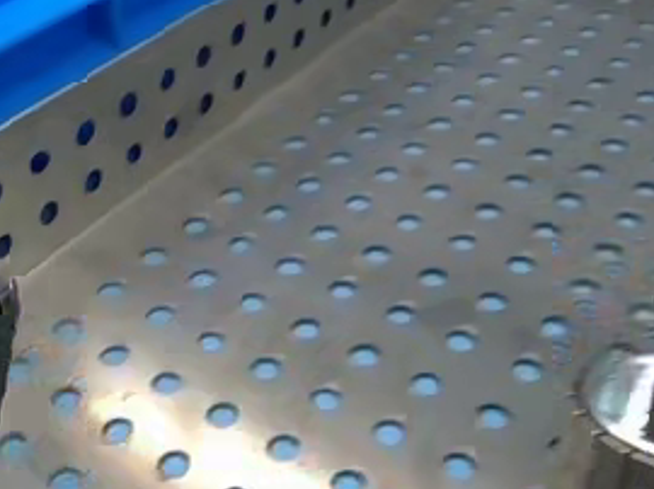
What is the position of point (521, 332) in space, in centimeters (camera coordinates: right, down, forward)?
(4.4, 2.0, 22.3)

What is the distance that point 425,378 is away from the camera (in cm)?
21.4

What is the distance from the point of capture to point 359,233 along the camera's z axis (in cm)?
24.9

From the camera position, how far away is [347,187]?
264 millimetres

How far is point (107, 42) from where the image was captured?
0.800ft

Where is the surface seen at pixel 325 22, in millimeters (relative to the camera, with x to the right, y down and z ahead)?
(-1, -74, 314)

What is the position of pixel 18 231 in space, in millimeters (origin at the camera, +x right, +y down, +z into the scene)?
(-75, -3, 226)

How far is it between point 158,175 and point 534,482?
0.131 meters

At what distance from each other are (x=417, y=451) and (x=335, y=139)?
11.3 centimetres

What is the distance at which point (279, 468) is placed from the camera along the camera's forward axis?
19.3cm

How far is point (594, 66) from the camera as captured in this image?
1.029 ft

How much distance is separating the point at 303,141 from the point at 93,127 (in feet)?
0.227

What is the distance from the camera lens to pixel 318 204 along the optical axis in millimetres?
258

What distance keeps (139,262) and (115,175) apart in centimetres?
2.7

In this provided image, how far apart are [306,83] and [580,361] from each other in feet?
0.436

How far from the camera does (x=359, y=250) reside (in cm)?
24.4

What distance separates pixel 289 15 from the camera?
294 mm
